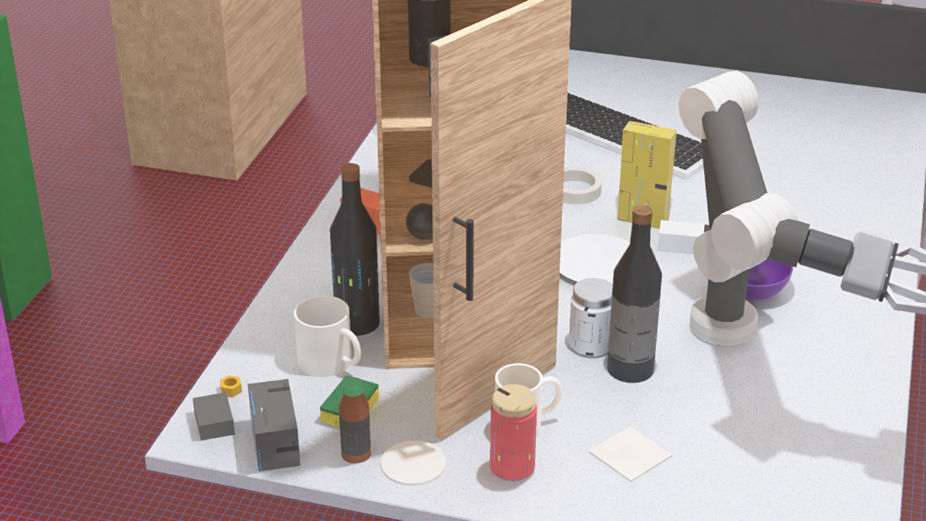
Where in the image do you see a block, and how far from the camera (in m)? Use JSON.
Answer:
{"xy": [213, 416], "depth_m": 2.368}

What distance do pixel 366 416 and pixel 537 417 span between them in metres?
0.261

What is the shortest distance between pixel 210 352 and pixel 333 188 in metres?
0.882

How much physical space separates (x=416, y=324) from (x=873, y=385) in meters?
0.749

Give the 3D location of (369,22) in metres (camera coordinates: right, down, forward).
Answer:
(-0.317, -0.807, 5.267)

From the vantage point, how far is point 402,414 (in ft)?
7.929

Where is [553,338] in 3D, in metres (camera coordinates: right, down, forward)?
(0.144, 0.124, 2.479)

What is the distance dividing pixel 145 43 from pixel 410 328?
6.316 feet

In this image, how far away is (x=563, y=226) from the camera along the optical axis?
9.431 feet

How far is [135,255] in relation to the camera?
13.331ft

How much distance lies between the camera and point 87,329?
3790 millimetres

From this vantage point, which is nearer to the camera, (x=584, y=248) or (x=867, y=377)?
(x=867, y=377)

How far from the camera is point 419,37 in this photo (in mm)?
2400

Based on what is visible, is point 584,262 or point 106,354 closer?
point 584,262

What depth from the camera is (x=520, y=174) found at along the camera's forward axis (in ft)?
7.348

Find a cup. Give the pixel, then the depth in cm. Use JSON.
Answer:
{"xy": [422, 289], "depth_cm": 258.0}

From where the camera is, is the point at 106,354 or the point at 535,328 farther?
the point at 106,354

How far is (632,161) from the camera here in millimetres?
2815

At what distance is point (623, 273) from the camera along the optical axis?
2.389 meters
